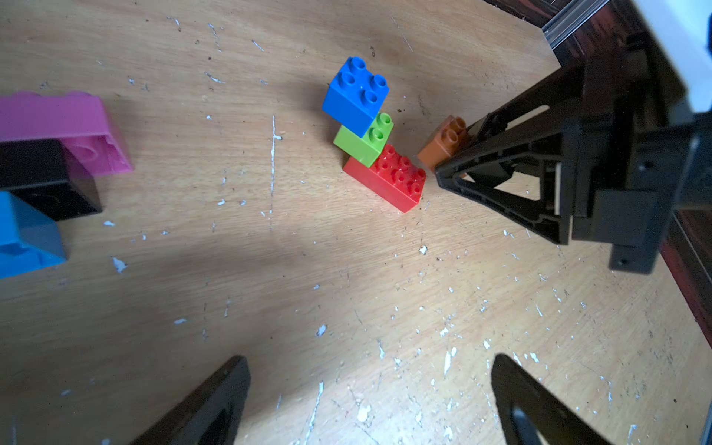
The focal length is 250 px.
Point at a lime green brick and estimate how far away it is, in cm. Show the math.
Position in the image: (364, 149)
Edge pixels: (350, 155), (379, 113)
Apparent size = sqrt((379 - 350)^2 + (155 - 113)^2) = 51 px
True size: about 3.4 cm
Depth = focal length * true size / apparent size = 250 * 3.4 / 51 = 16.7 cm
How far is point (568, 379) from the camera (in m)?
0.25
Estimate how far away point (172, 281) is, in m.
0.13
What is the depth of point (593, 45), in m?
0.53
